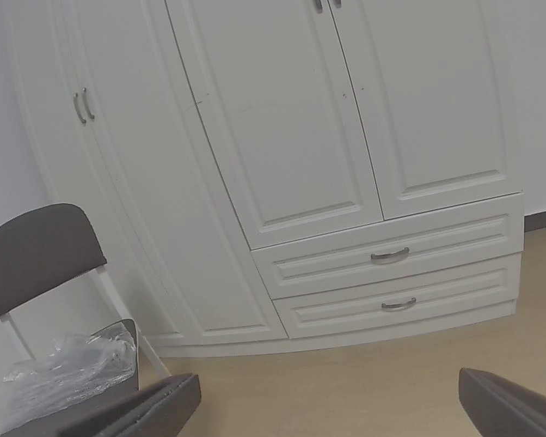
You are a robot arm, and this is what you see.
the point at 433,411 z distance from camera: 56.2 centimeters
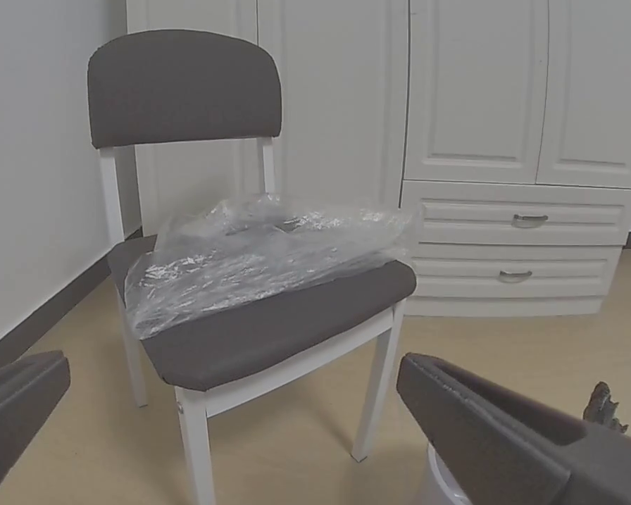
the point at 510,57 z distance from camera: 85.2 centimeters
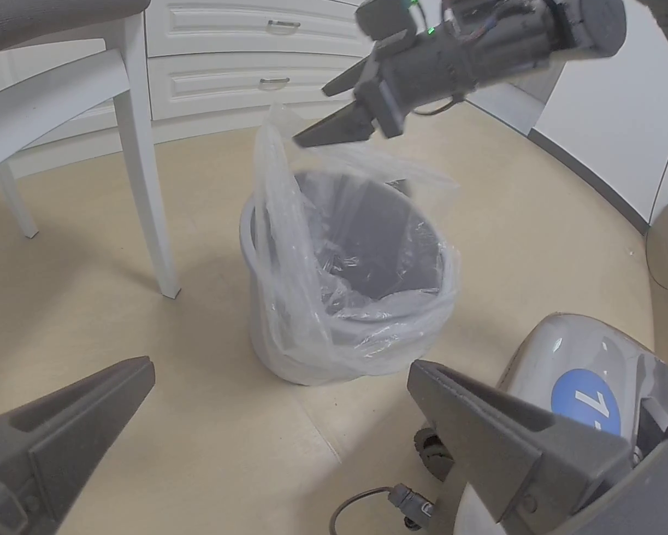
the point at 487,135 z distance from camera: 153.1 centimeters
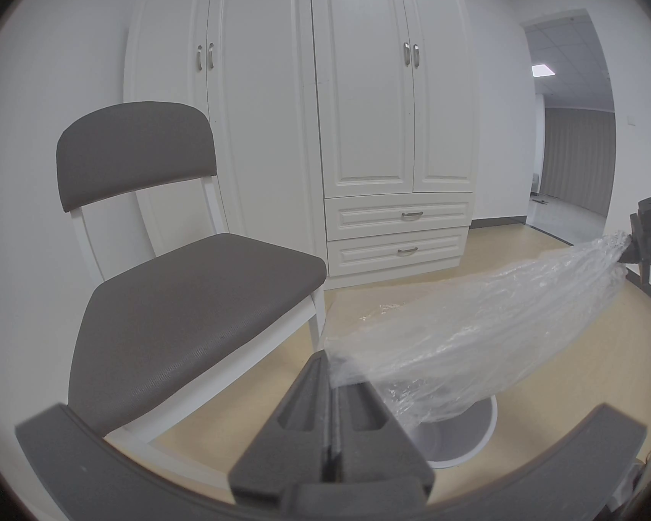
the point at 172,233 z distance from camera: 71.8 centimeters
